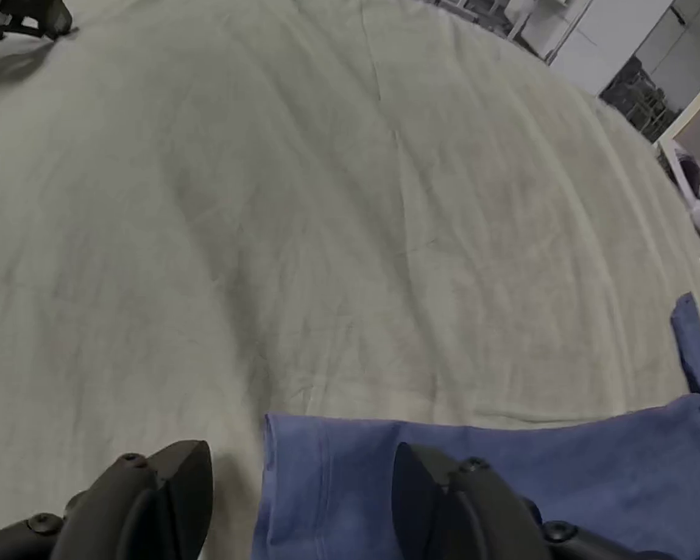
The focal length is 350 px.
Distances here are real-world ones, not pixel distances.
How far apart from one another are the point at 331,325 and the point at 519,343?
112 mm

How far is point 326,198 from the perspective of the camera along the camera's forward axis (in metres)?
0.184

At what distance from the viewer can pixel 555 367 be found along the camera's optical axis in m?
0.186

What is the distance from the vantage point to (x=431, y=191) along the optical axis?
218 millimetres

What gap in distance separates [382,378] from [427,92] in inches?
10.93

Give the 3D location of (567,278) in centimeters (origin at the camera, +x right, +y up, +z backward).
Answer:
(16.5, 0.3, -23.1)

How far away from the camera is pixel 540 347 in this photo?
0.188 meters

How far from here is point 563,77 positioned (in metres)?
0.654

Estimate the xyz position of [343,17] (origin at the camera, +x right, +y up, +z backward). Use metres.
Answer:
(0.003, 0.330, -0.358)

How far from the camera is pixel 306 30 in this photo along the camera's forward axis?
0.990 feet

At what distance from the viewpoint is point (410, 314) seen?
0.166 meters

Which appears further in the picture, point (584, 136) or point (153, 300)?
point (584, 136)

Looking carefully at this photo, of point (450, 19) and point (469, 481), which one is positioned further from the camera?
point (450, 19)

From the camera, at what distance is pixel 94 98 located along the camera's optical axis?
173mm

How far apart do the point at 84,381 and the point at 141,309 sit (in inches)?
1.50

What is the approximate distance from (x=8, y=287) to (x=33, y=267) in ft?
0.052

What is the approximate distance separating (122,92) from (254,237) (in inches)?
6.21

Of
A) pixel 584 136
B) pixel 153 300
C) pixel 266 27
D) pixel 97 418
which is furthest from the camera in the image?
pixel 584 136

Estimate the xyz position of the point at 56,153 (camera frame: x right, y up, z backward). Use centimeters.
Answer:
(-16.8, 7.8, -14.4)

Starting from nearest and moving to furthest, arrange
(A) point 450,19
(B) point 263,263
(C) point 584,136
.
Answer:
(B) point 263,263 → (C) point 584,136 → (A) point 450,19

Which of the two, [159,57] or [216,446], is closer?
[216,446]

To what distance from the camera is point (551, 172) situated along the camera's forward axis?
311 millimetres

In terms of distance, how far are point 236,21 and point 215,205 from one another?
0.259 metres
